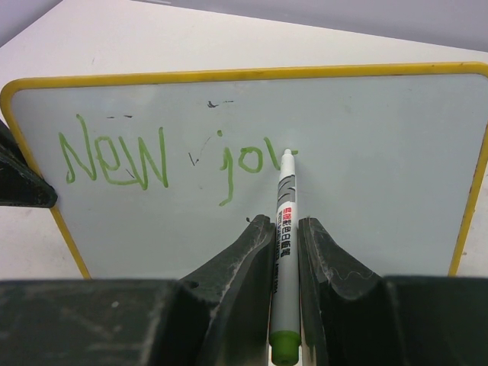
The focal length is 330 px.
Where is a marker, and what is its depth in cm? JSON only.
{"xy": [284, 339], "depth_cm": 9.3}
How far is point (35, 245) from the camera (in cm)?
36.4
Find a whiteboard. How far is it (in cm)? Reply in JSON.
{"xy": [154, 148], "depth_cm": 21.7}
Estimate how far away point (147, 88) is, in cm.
19.8
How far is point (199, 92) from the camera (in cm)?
19.8
